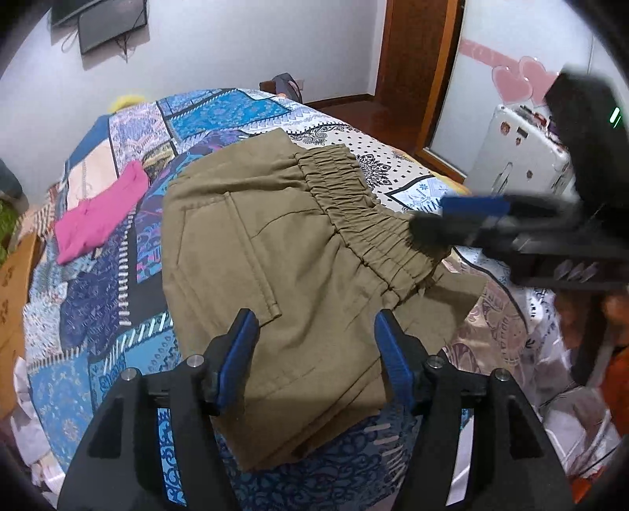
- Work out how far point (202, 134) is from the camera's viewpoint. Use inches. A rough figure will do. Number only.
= 15
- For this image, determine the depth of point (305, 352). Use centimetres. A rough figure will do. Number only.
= 11
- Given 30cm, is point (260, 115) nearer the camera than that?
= no
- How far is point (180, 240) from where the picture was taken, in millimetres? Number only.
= 159
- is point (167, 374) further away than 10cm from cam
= no
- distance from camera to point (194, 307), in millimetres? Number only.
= 128
